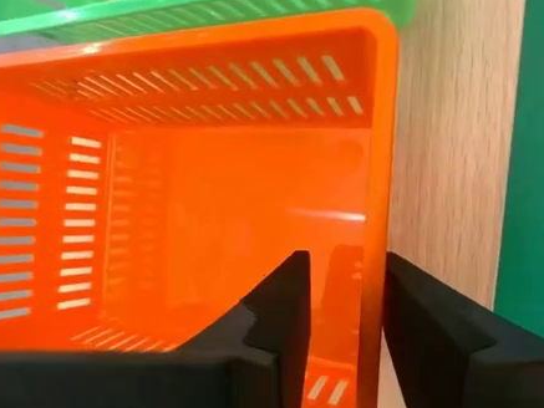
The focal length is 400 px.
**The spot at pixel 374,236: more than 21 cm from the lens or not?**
No.

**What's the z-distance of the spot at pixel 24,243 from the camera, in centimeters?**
~17.8 cm.

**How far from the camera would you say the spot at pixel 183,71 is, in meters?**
~0.132 m.

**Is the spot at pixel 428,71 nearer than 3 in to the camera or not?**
No.

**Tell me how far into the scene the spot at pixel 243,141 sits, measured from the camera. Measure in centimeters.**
~17.5 cm.

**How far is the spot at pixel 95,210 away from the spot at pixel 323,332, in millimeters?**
~123 mm.

